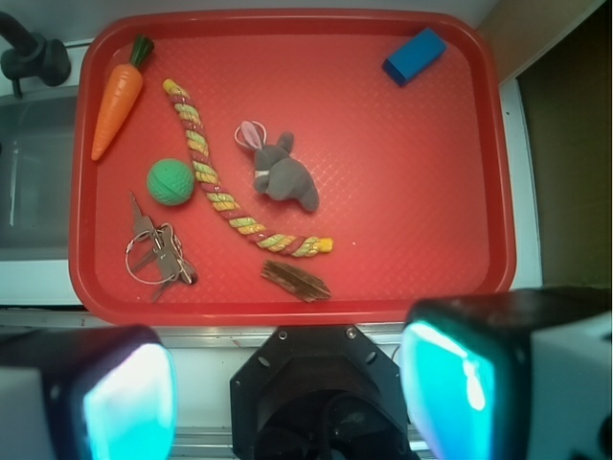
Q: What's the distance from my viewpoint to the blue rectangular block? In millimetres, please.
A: 303 mm.
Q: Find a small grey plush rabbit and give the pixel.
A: (x=279, y=171)
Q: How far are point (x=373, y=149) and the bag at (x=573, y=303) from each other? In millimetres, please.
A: I can't spot any bag.
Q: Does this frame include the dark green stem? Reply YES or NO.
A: YES.
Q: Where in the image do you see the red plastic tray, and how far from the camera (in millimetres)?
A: (x=437, y=200), 303 mm
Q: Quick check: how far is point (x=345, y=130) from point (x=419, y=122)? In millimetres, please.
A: 76 mm.
